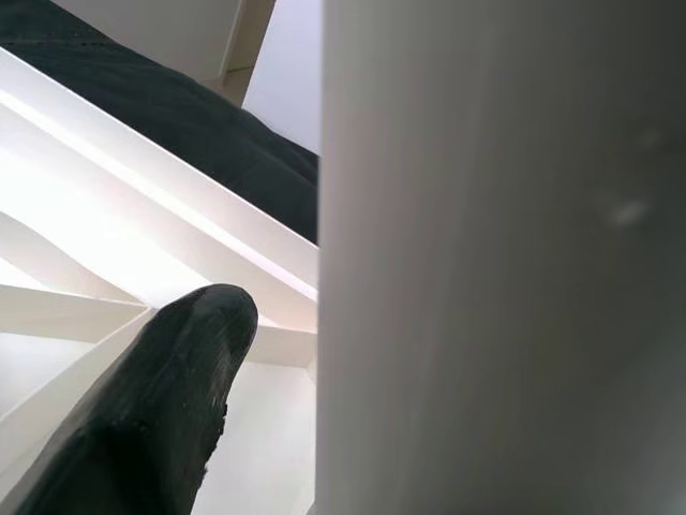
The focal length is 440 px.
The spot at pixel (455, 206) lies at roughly 0.065 m from the camera.
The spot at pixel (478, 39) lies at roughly 0.057 m from the camera.
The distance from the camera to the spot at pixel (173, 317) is 0.076 m.
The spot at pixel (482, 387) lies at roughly 0.064 m from the camera.
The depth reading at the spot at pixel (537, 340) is 0.061 m.
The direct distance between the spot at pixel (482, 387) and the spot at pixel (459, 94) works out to 0.043 m.
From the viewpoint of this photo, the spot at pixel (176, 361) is 0.066 m away.
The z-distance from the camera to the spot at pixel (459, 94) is 0.061 m.
